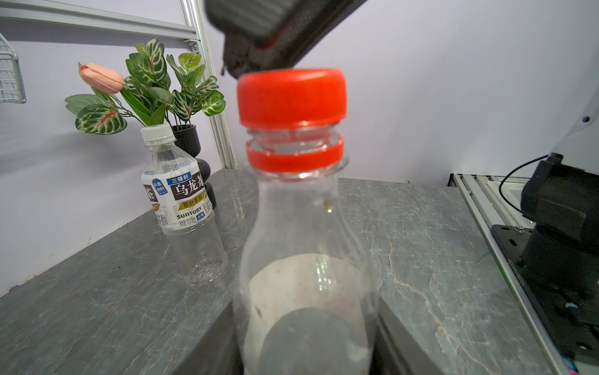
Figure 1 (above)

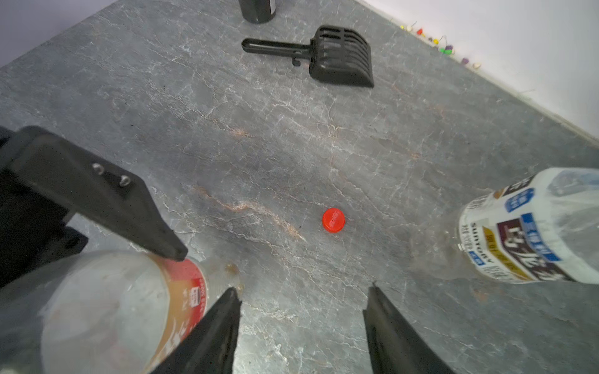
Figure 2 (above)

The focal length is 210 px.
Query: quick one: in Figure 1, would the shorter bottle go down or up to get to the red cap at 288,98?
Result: up
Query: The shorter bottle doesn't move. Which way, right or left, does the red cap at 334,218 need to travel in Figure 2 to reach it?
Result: right
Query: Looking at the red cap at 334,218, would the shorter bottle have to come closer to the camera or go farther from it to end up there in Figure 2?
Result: farther
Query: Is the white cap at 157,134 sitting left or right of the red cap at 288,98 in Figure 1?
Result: left
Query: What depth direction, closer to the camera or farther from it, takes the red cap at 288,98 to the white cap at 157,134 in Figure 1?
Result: farther
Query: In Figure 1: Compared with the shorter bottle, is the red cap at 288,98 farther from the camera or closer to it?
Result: closer
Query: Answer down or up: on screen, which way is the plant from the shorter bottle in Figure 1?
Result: up
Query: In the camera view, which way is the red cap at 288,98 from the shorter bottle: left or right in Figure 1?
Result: right
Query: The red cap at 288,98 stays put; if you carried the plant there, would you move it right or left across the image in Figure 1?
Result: right
